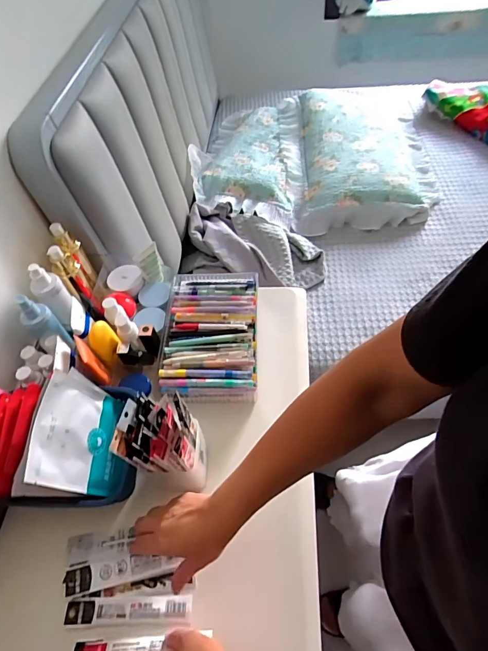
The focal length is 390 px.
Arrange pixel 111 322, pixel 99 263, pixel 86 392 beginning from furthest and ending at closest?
pixel 99 263 → pixel 111 322 → pixel 86 392

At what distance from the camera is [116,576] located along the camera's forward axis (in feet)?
1.637

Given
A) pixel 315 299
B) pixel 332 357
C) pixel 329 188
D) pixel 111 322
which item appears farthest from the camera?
pixel 329 188

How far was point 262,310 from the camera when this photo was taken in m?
0.777

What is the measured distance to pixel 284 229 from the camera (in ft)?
3.903

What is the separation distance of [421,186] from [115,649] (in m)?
1.406

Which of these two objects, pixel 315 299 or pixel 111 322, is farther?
pixel 315 299

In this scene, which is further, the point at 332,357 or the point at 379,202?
the point at 379,202

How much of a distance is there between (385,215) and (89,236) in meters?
0.906

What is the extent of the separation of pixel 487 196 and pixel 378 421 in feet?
4.148

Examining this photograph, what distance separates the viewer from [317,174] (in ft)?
4.261

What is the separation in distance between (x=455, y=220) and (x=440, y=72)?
3.506ft

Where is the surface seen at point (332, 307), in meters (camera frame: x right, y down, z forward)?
(0.248, -0.050, 1.103)

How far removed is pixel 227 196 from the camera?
1.219 metres

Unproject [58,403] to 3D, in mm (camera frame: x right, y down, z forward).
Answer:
(-220, 93, 466)

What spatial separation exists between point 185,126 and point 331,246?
60.7 cm

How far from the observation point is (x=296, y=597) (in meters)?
0.510

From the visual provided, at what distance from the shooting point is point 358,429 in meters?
0.378

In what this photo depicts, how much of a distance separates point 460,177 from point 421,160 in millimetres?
142

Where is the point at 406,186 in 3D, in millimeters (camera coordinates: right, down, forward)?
(511, -436, 1248)

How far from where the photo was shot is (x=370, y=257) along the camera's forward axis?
1.191 meters

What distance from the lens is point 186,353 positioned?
0.654 metres
